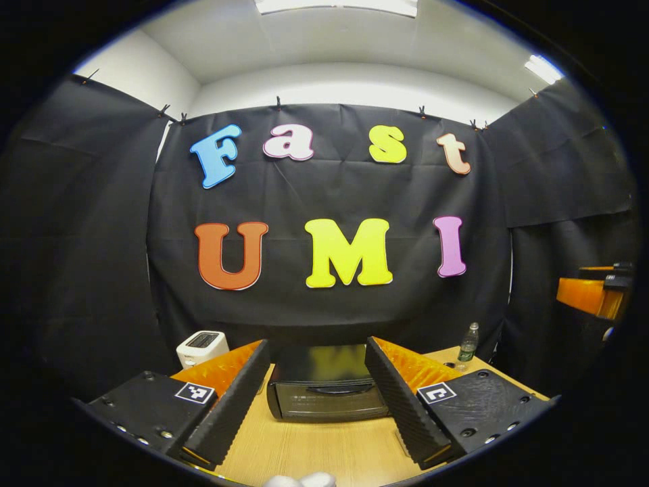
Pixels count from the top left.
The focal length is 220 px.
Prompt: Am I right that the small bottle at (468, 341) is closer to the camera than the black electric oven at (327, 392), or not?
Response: nope

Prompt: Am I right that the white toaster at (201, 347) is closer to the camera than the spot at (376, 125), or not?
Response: yep

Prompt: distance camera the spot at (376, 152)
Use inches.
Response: It's about 31.7 inches away.

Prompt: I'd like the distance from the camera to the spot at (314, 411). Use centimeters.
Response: 32.2 centimeters.

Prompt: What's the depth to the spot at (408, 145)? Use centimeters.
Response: About 81.3 centimeters from the camera.

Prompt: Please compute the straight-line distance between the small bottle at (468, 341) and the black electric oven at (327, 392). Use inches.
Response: That's roughly 17.9 inches.

